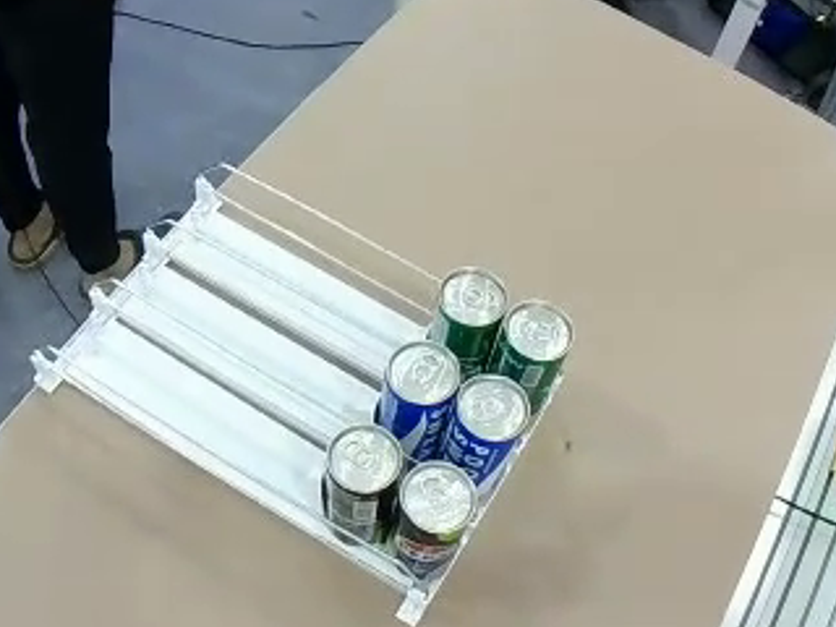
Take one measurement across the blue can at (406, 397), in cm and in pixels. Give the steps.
Real size ≈ 4.6 cm
Edge pixels: (383, 391), (449, 408)
Apparent size = √((449 − 383)² + (408 − 391)²) = 68 px
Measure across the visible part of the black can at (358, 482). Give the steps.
Real size ≈ 5.1 cm
Edge pixels: (322, 479), (397, 487)
Apparent size = √((397 − 322)² + (487 − 479)²) = 75 px
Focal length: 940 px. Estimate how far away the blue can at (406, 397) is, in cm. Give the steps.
Depth = focal length × real size / apparent size = 940 × 4.6 / 68 = 63.6 cm
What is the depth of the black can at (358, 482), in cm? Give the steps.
Depth = focal length × real size / apparent size = 940 × 5.1 / 75 = 63.9 cm
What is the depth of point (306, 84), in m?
2.201
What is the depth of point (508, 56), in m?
1.021
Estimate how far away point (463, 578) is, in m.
0.731
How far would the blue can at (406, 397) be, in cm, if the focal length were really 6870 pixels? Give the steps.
Depth = focal length × real size / apparent size = 6870 × 4.6 / 68 = 464.7 cm
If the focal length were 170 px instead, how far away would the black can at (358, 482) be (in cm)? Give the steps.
Depth = focal length × real size / apparent size = 170 × 5.1 / 75 = 11.6 cm
